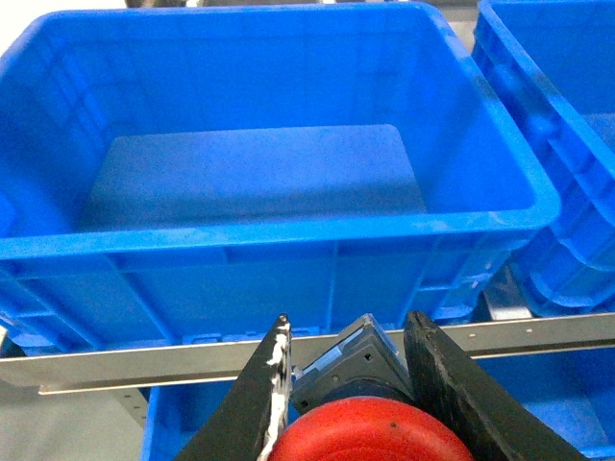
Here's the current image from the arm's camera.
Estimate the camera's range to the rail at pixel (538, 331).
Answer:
around 37.5 cm
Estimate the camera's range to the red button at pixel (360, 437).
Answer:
around 6.5 cm
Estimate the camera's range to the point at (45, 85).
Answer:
around 38.5 cm
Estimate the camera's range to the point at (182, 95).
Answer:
around 48.2 cm
